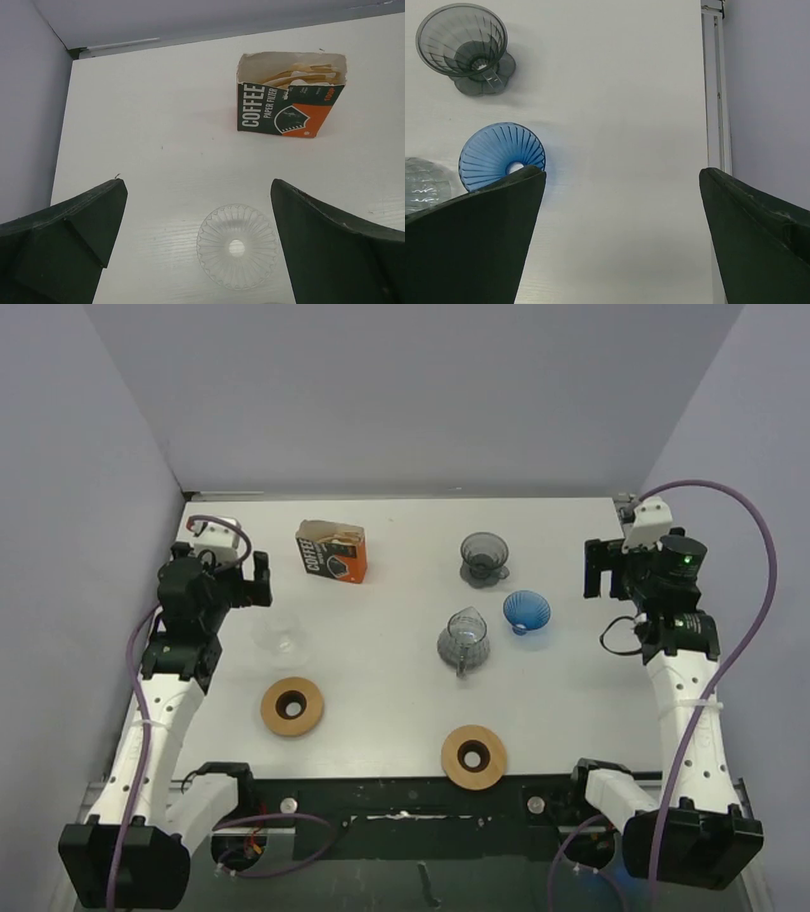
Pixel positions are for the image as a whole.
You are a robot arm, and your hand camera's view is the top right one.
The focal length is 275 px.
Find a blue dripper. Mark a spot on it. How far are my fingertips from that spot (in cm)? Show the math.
Where the fingertips would meet: pixel (621, 168), depth ~ 14.9 cm
Blue dripper: pixel (502, 157), depth ~ 36.5 cm
Forward = object depth - fingertip depth = 36.5 - 14.9 = 21.6 cm
Right of the fingertips ~ -16.4 cm
Down from the fingertips ~ 1.3 cm
Straight-line distance = sqrt(forward**2 + right**2 + down**2) = sqrt(21.6**2 + (-16.4)**2 + 1.3**2) = 27.2 cm
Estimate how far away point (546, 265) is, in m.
0.362
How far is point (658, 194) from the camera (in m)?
0.416
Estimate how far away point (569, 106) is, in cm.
42.7
